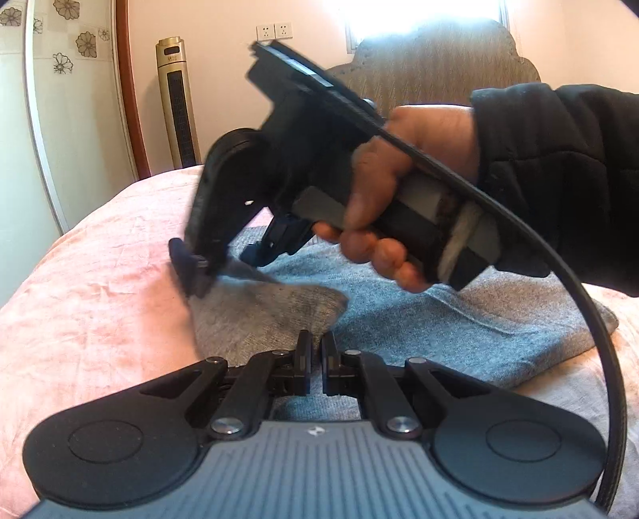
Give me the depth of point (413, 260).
0.135 m.
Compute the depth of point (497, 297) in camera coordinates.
0.223 m.
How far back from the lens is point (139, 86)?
1.111 m.
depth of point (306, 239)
0.245 m.
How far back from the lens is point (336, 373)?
0.098 m.
